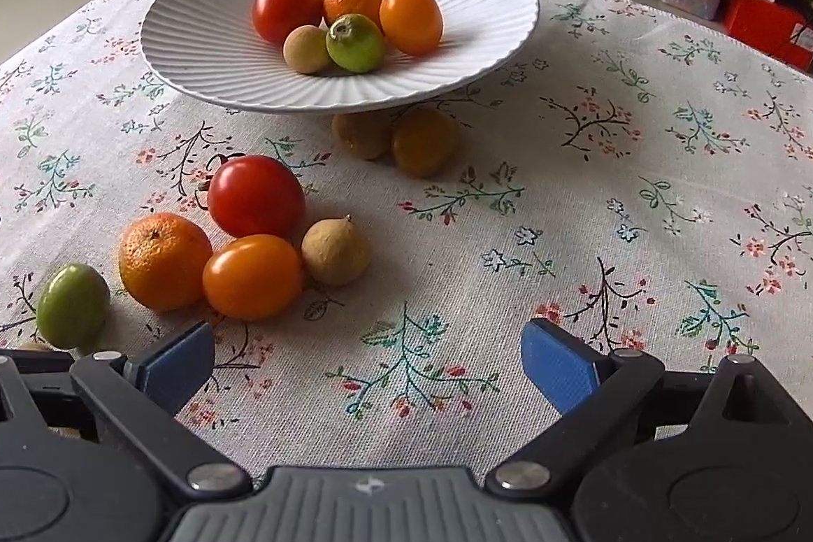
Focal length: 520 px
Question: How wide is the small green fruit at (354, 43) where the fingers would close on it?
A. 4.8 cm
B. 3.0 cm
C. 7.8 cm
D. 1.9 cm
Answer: B.

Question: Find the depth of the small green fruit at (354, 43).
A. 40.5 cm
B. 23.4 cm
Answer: B.

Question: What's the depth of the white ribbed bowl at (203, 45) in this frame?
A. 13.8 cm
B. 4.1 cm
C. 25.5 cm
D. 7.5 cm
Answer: C.

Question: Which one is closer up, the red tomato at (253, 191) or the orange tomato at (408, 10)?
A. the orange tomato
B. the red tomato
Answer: B.

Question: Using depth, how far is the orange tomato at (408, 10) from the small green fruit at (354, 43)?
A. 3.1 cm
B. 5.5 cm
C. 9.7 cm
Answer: A.

